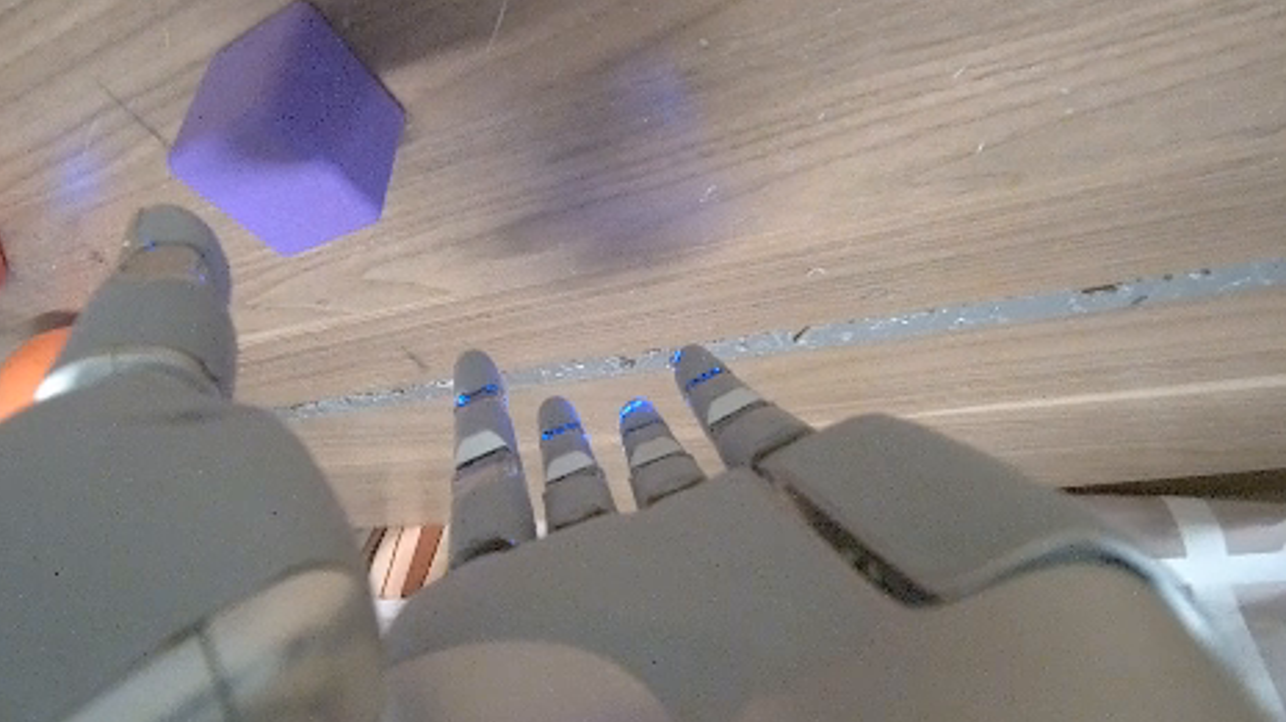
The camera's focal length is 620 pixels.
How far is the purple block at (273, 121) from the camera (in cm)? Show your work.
Real size ~ 5.8 cm
Opposite edges: (213, 61), (371, 219)
Size in the image = sqrt((371 - 213)**2 + (219 - 61)**2) = 223 px
Depth = focal length * real size / size in the image = 620 * 5.8 / 223 = 16.1 cm
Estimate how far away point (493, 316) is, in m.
0.289
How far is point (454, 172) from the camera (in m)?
0.212
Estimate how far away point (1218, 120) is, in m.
0.175
